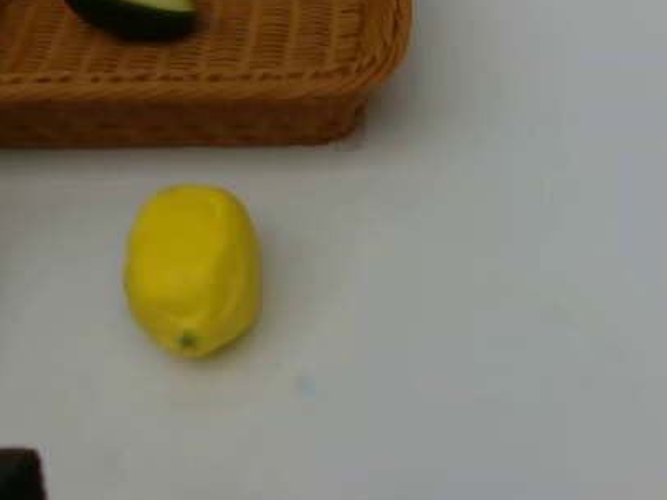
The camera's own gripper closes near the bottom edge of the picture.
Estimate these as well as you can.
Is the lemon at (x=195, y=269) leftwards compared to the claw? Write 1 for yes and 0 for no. 1
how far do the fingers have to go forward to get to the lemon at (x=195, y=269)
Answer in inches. 11.3 inches.
